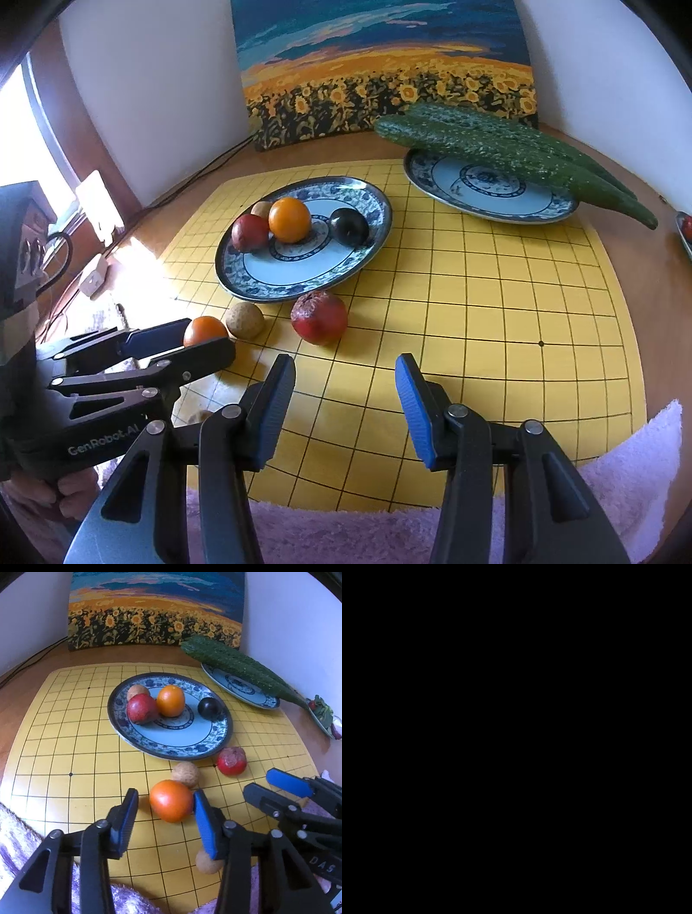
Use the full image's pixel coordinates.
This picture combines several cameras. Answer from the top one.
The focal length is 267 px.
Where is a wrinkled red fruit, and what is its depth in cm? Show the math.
Pixel: (319, 317)
Edges: (290, 317), (347, 317)
Size in pixels = 347 - 290 = 57 px
Physical size ≈ 3.0 cm
Depth = focal length · physical size / size in pixels = 267 · 3.0 / 57 = 14.1 cm
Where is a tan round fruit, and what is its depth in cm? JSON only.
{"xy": [245, 320], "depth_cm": 15.1}
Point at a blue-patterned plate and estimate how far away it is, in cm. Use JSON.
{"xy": [371, 243], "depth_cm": 18.1}
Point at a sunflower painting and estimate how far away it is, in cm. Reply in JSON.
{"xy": [389, 73], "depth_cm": 30.0}
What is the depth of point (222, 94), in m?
0.380
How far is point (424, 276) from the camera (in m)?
0.167
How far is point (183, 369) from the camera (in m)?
0.110
